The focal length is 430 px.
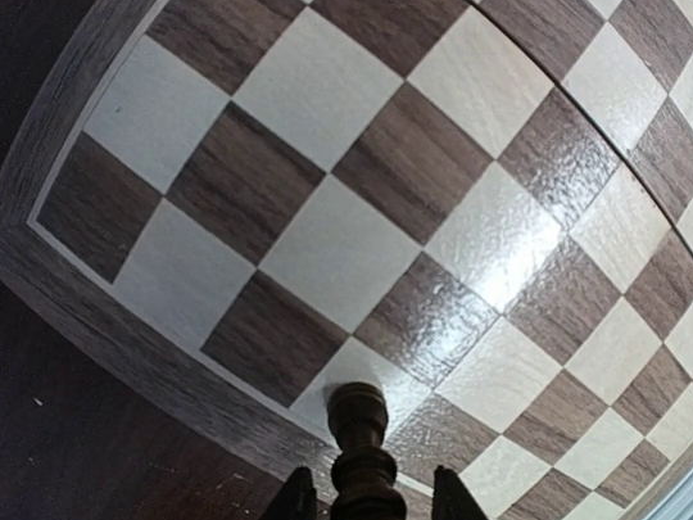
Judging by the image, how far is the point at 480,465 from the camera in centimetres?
12.8

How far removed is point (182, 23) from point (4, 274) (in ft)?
0.300

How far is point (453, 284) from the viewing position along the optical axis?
0.112m

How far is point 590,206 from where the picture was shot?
108mm

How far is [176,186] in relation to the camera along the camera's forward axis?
0.103 metres

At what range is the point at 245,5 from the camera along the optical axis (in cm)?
9.3

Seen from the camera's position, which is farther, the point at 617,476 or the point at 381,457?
the point at 617,476

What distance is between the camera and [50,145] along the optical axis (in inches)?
3.86

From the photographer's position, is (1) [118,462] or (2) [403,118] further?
(1) [118,462]

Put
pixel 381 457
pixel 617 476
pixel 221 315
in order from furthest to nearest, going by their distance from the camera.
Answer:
pixel 617 476 → pixel 221 315 → pixel 381 457

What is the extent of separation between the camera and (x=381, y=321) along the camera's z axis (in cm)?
11.4

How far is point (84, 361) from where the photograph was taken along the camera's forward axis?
14.0 cm

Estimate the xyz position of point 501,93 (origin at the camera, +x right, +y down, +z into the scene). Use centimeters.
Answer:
(3.9, -4.3, 10.0)

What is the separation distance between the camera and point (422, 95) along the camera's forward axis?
0.328ft

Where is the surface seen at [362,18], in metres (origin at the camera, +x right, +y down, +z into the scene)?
(0.003, -0.059, 0.095)

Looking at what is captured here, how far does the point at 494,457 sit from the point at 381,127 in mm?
109

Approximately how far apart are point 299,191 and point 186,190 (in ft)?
0.095

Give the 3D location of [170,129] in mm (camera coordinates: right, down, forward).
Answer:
(-45, -33, 99)

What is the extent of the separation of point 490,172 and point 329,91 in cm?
4.6

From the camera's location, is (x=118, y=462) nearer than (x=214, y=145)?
No

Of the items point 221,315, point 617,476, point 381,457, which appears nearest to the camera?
point 381,457

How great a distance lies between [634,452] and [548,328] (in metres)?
0.080
